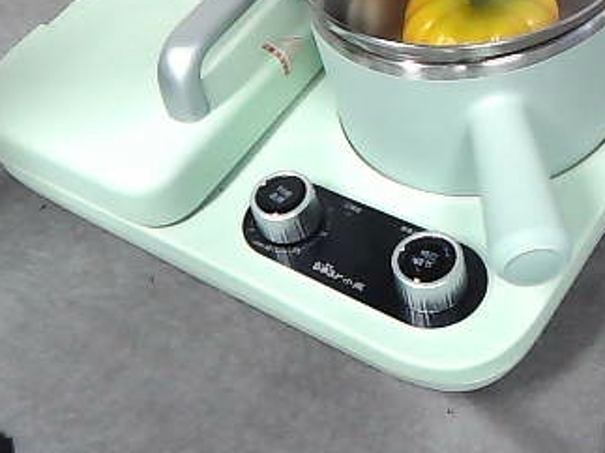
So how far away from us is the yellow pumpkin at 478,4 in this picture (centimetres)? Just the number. 42.9
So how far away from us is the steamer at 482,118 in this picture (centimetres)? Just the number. 36.8
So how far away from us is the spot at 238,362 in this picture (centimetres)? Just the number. 45.5
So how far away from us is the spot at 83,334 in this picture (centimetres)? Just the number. 49.0
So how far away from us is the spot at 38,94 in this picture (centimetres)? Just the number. 49.1
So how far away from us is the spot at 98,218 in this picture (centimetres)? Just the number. 48.4
